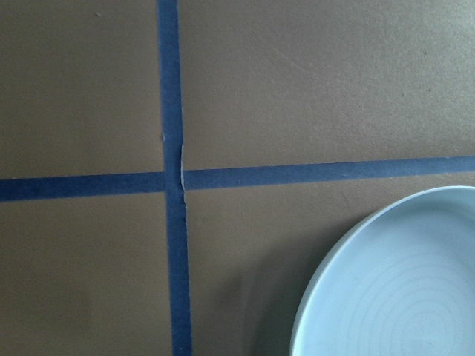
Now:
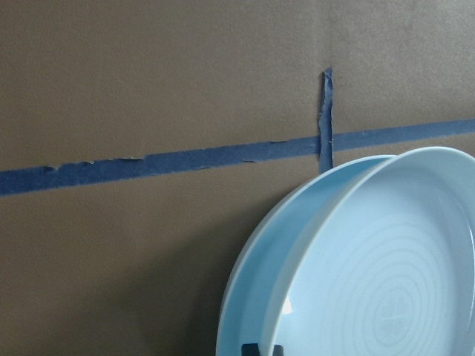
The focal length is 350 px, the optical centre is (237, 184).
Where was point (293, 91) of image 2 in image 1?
out of view
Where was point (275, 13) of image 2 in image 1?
out of view
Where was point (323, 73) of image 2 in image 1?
out of view
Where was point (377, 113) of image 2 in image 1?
out of view
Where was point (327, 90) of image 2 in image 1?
out of view
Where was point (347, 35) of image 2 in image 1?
out of view
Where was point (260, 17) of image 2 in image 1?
out of view
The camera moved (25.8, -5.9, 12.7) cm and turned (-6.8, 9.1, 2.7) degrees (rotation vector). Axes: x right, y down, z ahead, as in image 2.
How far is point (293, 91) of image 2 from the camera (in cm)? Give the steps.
Match in image 1: out of view, so can't triangulate
Estimated depth ≈ 18.1 cm
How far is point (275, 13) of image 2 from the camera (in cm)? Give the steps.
Match in image 1: out of view, so can't triangulate
Estimated depth ≈ 17.1 cm
